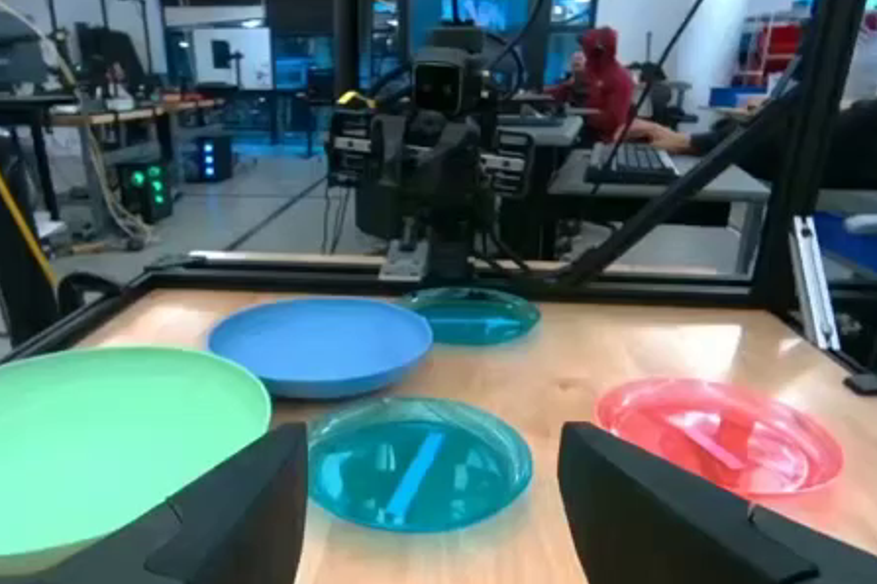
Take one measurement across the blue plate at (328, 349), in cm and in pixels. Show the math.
Actual size ≈ 19.5 cm
Edge pixels: (208, 348), (428, 348)
Apparent size = 428 - 208 = 220 px
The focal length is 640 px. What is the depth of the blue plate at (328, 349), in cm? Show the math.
Distance from the camera = focal length * actual size / apparent size = 640 * 19.5 / 220 = 56.7 cm
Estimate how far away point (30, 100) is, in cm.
405.6
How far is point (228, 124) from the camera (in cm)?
569.7
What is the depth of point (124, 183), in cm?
490.4
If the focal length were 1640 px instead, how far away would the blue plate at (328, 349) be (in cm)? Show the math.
Distance from the camera = focal length * actual size / apparent size = 1640 * 19.5 / 220 = 145.4 cm
